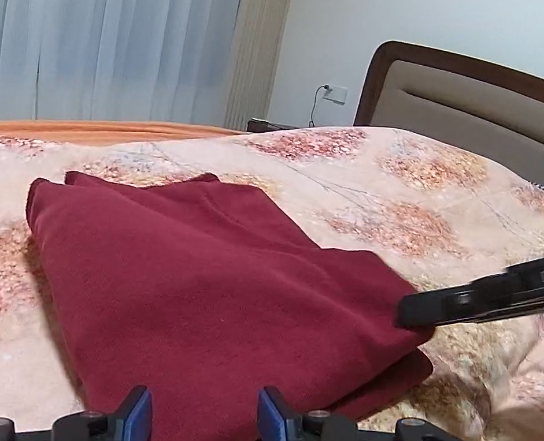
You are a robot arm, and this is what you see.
Is point (54, 131) farther from the camera than point (227, 176), or is it the other way around? -> Point (54, 131).
Point (433, 393): less than 38 centimetres from camera? -> Yes.
Checking: how far is point (203, 49) from my camera right now? -> About 261.5 centimetres.
